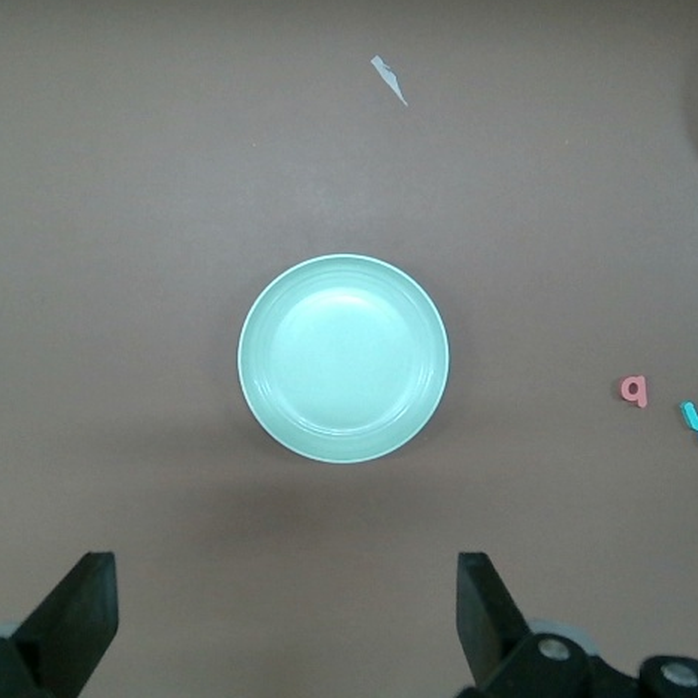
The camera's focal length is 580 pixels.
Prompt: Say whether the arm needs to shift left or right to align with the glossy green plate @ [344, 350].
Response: Should be right.

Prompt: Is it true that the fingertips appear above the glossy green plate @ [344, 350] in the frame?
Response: No.

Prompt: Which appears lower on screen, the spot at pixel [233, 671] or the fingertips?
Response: The spot at pixel [233, 671] is lower in the picture.

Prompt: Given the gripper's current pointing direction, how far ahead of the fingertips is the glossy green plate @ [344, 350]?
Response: 40.1 cm forward.

